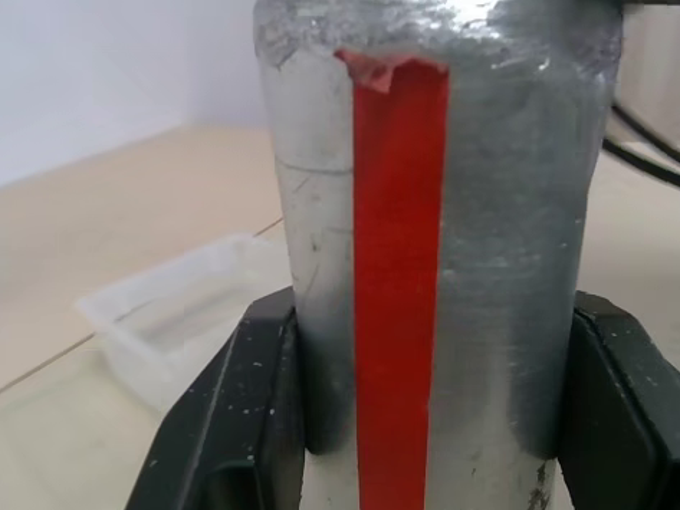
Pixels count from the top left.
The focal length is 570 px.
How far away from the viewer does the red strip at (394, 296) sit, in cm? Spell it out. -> Seven centimetres.
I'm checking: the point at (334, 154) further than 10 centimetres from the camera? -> No.
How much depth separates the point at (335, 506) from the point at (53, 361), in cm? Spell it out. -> Twenty centimetres.
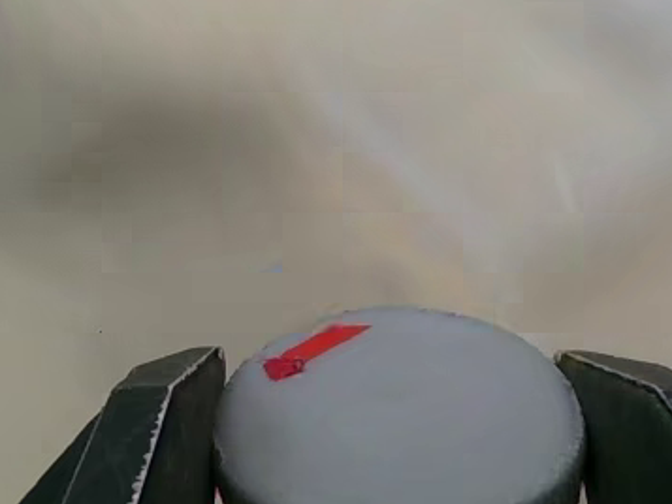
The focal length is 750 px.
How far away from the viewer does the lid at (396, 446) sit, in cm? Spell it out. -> Nine centimetres.
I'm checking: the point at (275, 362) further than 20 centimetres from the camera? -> No.
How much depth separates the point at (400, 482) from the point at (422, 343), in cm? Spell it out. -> Two centimetres.
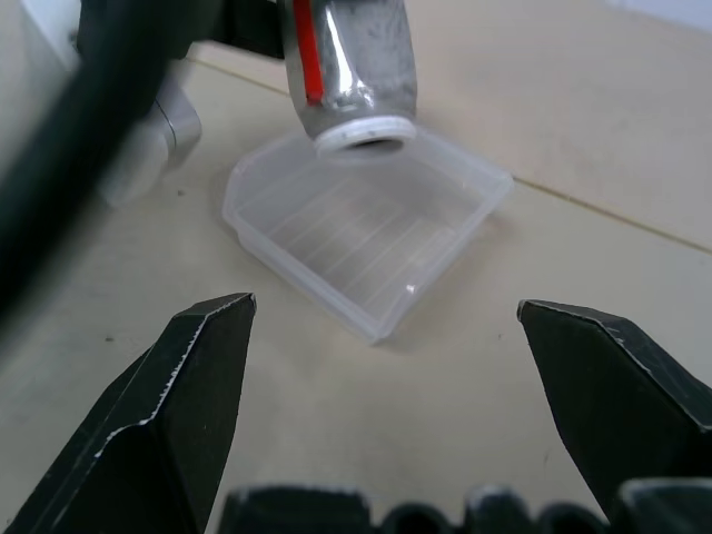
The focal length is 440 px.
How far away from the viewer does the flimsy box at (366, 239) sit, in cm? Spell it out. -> Twenty-four centimetres.
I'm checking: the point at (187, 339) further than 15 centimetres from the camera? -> No.
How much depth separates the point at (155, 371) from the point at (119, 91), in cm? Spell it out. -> Five centimetres.
